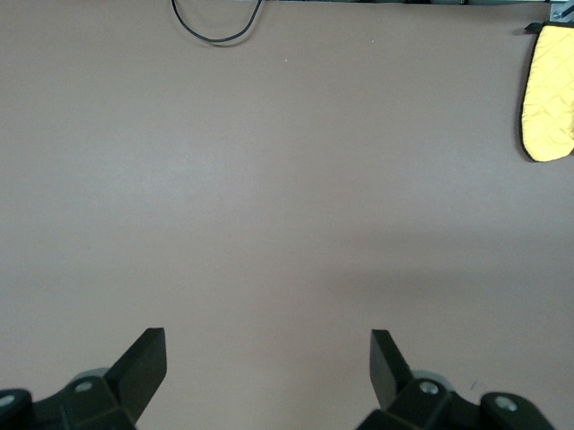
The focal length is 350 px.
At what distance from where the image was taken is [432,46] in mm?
607

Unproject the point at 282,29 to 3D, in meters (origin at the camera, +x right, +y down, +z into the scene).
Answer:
(-0.014, -0.333, 0.606)

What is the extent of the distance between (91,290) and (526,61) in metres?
0.883

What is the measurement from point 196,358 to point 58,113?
509mm

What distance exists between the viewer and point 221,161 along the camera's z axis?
2.028 ft

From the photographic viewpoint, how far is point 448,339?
2.074 ft

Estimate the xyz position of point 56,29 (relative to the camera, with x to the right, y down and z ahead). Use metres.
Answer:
(-0.411, -0.335, 0.608)

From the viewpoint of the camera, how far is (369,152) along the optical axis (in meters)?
0.616

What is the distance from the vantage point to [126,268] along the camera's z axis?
2.064 ft

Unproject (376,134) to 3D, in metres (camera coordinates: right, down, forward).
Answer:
(0.153, -0.149, 0.615)

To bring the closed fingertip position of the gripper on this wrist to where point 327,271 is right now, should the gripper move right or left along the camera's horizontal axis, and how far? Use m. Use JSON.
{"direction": "right", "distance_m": 0.079}

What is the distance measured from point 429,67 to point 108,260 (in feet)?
2.195

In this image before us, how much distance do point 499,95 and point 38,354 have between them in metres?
0.961

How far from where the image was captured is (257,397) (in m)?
0.640

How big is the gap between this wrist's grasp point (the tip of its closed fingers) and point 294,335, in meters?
0.493

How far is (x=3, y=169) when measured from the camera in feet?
2.036

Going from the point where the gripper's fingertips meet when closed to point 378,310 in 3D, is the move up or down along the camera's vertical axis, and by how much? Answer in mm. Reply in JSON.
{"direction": "down", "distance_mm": 104}

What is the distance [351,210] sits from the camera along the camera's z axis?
0.621 m

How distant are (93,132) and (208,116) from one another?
0.208m

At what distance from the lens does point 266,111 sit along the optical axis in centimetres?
61.3

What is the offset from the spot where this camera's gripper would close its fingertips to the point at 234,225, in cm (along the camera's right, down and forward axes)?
(-8.9, -5.1, 45.9)

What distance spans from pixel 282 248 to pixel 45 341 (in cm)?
47.3
